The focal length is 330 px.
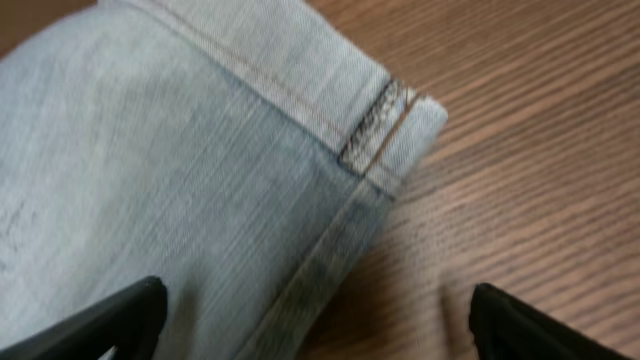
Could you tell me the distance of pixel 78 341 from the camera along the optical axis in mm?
62

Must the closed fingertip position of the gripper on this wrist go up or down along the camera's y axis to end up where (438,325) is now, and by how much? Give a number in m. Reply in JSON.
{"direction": "down", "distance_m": 0.022}

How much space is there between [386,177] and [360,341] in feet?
0.217

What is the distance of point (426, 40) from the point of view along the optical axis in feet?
0.501

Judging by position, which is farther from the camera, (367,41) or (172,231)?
(367,41)

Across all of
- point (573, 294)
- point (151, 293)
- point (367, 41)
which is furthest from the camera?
point (367, 41)

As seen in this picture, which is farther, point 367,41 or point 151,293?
point 367,41

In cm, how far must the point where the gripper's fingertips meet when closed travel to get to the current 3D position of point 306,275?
3.7

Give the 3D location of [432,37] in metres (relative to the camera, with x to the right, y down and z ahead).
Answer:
(0.053, -0.068, 0.153)

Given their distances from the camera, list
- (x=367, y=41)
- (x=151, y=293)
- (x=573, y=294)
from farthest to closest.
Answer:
(x=367, y=41)
(x=573, y=294)
(x=151, y=293)

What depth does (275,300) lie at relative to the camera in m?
0.129

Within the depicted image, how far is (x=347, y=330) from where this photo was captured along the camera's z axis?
128 millimetres

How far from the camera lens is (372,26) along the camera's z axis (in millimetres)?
159

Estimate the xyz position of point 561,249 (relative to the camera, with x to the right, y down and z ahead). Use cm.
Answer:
(9.2, 2.6, 12.4)

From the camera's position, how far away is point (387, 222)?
13.6 cm

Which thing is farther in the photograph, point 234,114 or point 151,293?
point 234,114

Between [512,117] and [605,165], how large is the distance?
0.129 ft

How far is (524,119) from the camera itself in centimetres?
13.7

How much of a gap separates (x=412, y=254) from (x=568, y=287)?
0.058 metres

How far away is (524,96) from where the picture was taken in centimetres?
14.0

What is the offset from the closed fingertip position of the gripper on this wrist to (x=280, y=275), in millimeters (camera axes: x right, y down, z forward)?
(-15, 4, 35)

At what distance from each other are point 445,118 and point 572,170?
0.054 metres

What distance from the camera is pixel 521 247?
0.126 m

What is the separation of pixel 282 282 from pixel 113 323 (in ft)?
0.219

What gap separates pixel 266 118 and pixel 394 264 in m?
0.080

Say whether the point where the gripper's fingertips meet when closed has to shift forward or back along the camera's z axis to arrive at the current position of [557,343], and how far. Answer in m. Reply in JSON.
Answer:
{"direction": "back", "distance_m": 0.033}

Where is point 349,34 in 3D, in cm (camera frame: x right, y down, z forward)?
(1.4, -7.2, 16.0)
